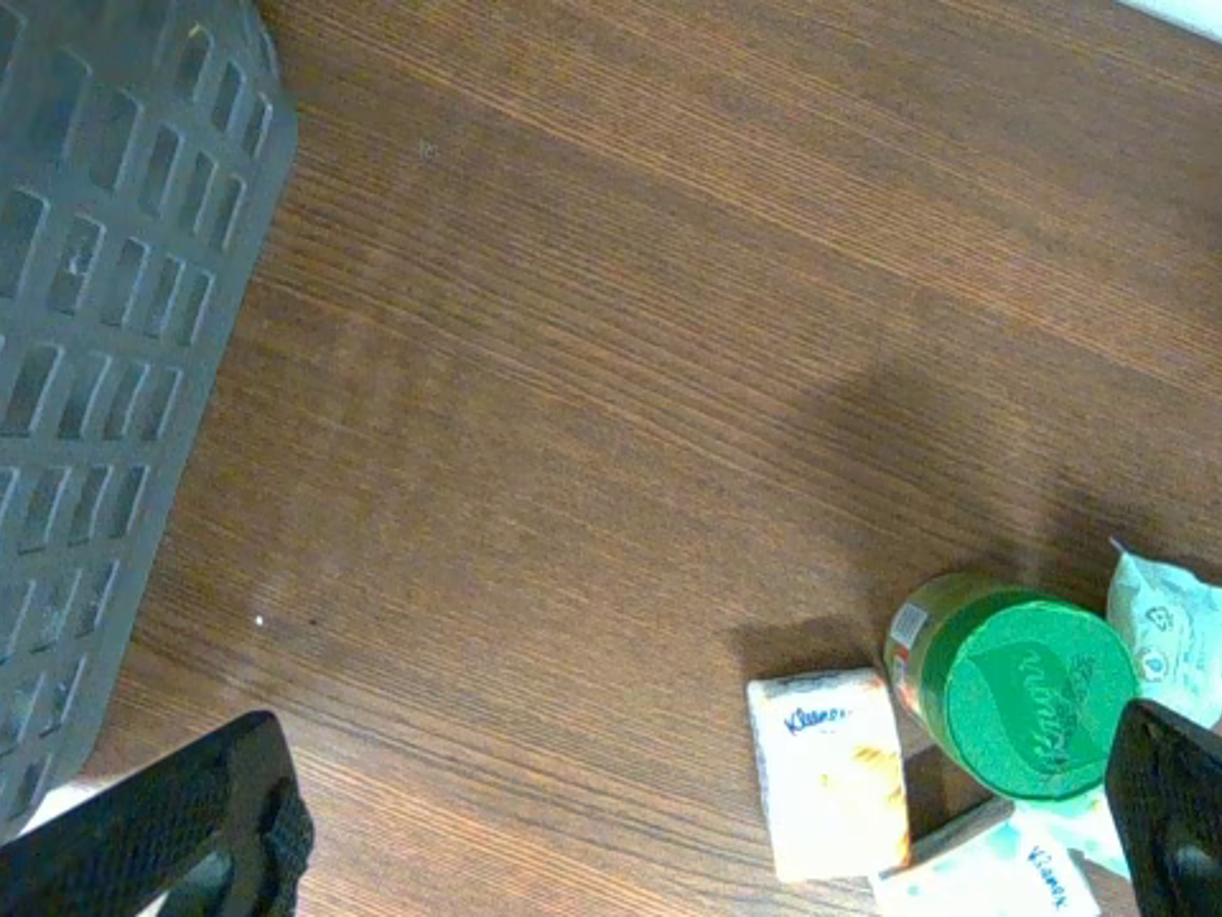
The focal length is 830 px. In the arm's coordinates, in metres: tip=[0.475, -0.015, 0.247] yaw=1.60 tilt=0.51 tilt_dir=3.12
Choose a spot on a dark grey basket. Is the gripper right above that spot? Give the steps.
Dark grey basket: pixel (98, 128)
Spot straight below the gripper: (689, 575)
Offset right in the image: about -0.166 m
Offset up in the image: about 0.132 m
Image right, in the arm's axes = (cos(yaw), sin(yaw)) = (cos(1.60), sin(1.60)) = (-0.029, 1.000)
Image up, in the arm's axes = (-sin(yaw), cos(yaw)) = (-1.000, -0.029)
Move = offset right * image right + offset up * image up = -0.166 * (-0.029, 1.000) + 0.132 * (-1.000, -0.029) = (-0.127, -0.170) m
New position = tip + move = (0.475, -0.015) + (-0.127, -0.170) = (0.348, -0.185) m
Distance to move = sqrt((-0.127)^2 + (-0.170)^2) = 0.212 m
Lined up (within 0.02 m)? 0.212 >= 0.02, so no
